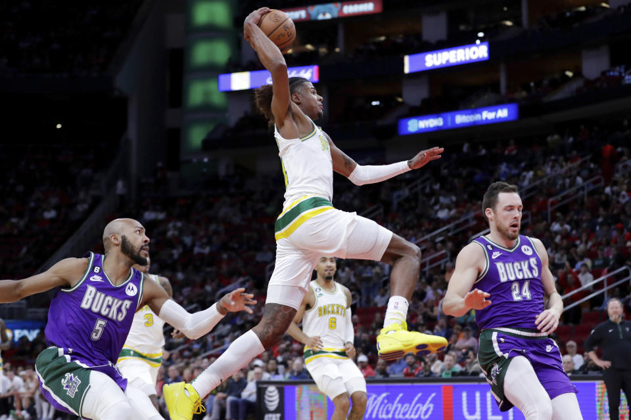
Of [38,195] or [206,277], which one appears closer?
[206,277]

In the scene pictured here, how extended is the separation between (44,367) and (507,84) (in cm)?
2948

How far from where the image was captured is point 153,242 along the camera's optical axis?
32250 mm

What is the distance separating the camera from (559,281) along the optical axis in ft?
59.3

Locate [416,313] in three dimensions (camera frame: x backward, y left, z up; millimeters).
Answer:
(-19266, -2401, -2464)

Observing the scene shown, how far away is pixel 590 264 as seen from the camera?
18.5 m

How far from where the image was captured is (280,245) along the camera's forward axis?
630 cm

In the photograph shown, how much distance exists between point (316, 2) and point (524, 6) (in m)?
9.25

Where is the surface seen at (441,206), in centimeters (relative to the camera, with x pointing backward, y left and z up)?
(-2638, -410, 12)

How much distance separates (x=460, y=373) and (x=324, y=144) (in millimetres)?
8313

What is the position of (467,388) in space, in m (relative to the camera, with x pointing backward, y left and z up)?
(-12.23, -2.30, -2.71)

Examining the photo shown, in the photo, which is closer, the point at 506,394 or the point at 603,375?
the point at 506,394

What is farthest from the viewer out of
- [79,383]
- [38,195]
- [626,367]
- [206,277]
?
[38,195]

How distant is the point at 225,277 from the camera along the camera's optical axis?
2825cm

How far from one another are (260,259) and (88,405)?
74.5 ft

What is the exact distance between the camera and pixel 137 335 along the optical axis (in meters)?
10.4

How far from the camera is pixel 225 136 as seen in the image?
36.5 metres

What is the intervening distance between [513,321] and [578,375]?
584 centimetres

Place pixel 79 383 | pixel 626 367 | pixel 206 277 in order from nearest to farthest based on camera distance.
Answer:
1. pixel 79 383
2. pixel 626 367
3. pixel 206 277

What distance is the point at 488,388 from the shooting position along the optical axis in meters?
11.9

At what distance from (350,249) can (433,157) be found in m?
1.43

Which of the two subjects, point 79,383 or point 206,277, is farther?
point 206,277

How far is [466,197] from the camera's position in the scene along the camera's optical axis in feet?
87.8
